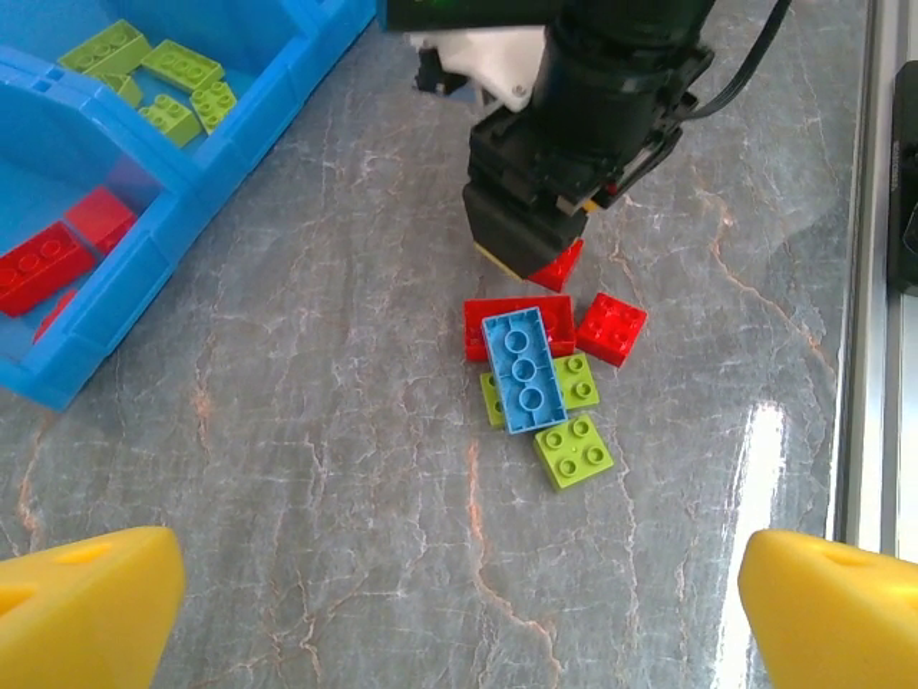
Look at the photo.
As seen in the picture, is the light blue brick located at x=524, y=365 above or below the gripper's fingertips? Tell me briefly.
In the picture, the light blue brick located at x=524, y=365 is above the gripper's fingertips.

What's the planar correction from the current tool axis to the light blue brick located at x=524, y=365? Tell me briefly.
It's 3.5 cm to the right and 7.4 cm down.

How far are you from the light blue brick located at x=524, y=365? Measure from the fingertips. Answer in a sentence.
The gap between the jaw tips and the light blue brick located at x=524, y=365 is about 22.3 cm.

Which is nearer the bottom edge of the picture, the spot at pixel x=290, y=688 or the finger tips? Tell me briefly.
The spot at pixel x=290, y=688 is closer to the bottom edge than the finger tips.

